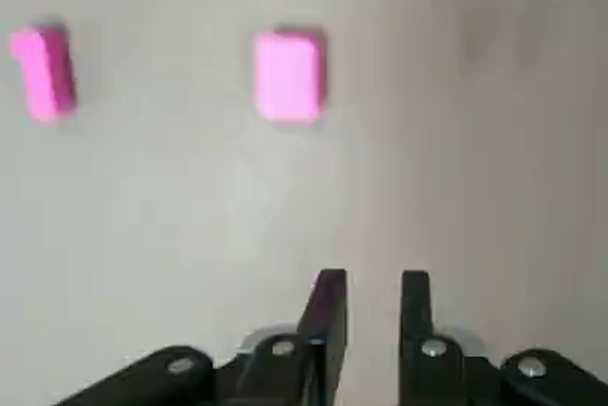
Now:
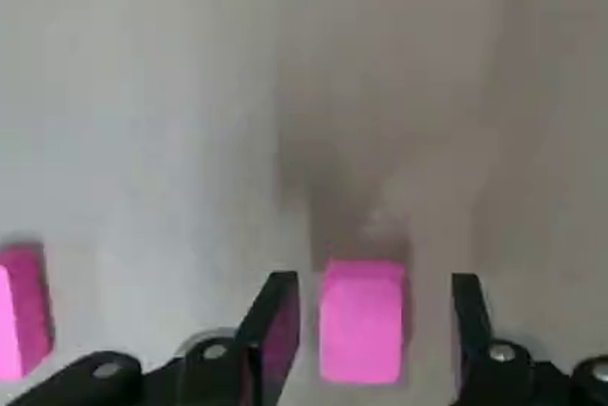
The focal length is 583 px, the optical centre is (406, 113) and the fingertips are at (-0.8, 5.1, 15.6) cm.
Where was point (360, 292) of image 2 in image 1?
[283, 56]
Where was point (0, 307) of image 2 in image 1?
[38, 66]
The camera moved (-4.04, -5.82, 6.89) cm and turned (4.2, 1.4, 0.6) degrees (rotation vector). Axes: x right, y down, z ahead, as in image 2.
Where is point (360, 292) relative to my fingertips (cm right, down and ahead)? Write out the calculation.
Match in image 1: (283, 56)
Lens distortion: small
With the camera's turn undone = (283, 56) rotated by (-4.2, -1.4, -0.6) degrees = (268, 100)
Shift in y = 100 − 292 = -192 px
Pixels from centre = 100 − 113 = -13 px
Depth = (focal length × move down − pixels from centre × move ahead) ÷ shift = (583 × (-5.82) − (-13) × 6.89) ÷ (-192) = (-3393.06 − (-89.57)) ÷ (-192) = -3303.49 ÷ (-192) = 17.2 cm
Right of the camera = (x − centre x) × depth ÷ focal length = (360 − 406) × 17.2 ÷ 583 = -1.4 cm
Down from the camera = (y − centre y) × depth ÷ focal length = (292 − 113) × 17.2 ÷ 583 = 5.3 cm
Offset = (right, down, depth) − fingertips = (-1.4, 5.3, 17.2) − (-0.8, 5.1, 15.6) = (-0.6, 0.2, 1.6) cm
Is that point where the fingertips would close? no
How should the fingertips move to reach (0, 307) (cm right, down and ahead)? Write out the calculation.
Match in image 1: (38, 66)
Lens distortion: small
With the camera's turn undone = (38, 66) rotated by (-4.2, -1.4, -0.6) degrees = (19, 112)
Shift in y = 112 − 307 = -195 px
Pixels from centre = 112 − 113 = -1 px
Depth = (focal length × move down − pixels from centre × move ahead) ÷ shift = (583 × (-5.82) − (-1) × 6.89) ÷ (-195) = (-3393.06 − (-6.89)) ÷ (-195) = -3386.17 ÷ (-195) = 17.4 cm
Right of the camera ≈ -12.3 cm
Down from the camera ≈ 5.9 cm
Offset = (right, down, depth) − fingertips = (-12.3, 5.9, 17.4) − (-0.8, 5.1, 15.6) = (-11.5, 0.8, 1.8) cm
Is that point where the fingertips would close? no
